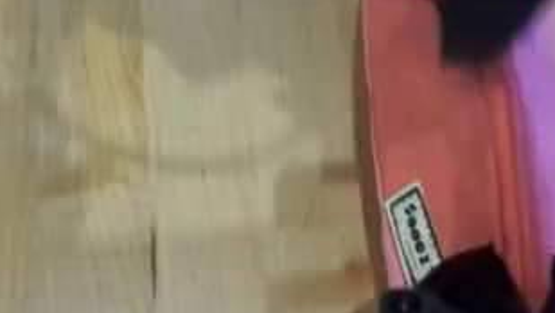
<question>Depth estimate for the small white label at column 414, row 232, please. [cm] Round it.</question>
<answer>Estimated at 21cm.</answer>
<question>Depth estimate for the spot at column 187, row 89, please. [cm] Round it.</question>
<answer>Estimated at 31cm.</answer>
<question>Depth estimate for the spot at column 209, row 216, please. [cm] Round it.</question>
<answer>Estimated at 29cm.</answer>
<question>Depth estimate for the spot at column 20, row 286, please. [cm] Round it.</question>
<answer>Estimated at 28cm.</answer>
